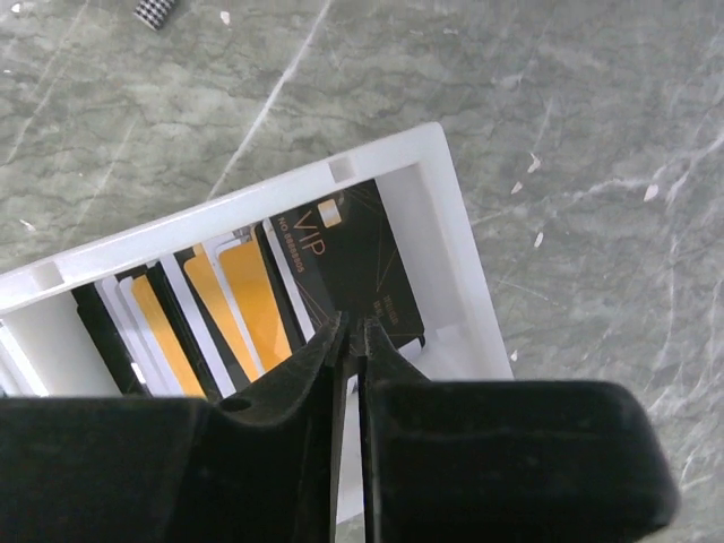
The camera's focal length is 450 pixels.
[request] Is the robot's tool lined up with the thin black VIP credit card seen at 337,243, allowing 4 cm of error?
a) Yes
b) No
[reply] a
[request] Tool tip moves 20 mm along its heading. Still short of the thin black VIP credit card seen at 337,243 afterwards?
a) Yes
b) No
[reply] a
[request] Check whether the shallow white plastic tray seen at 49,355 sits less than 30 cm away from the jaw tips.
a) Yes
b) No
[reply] a
